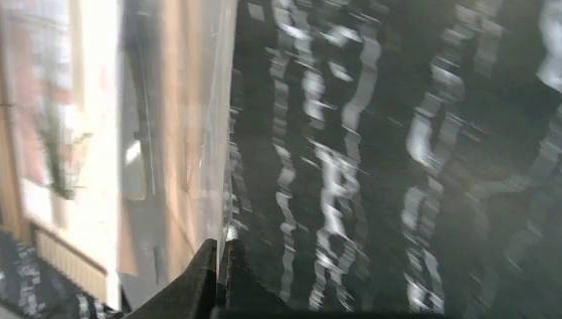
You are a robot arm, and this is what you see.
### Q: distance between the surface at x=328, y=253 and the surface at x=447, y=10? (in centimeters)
16.9 centimeters.

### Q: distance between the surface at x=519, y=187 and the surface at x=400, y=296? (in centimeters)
10.3 centimeters.

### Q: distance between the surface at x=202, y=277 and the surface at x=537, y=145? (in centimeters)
20.2 centimeters.

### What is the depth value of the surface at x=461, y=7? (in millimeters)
235 millimeters.

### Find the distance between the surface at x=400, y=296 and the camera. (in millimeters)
292 millimeters.

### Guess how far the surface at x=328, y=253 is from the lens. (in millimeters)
313 millimeters.

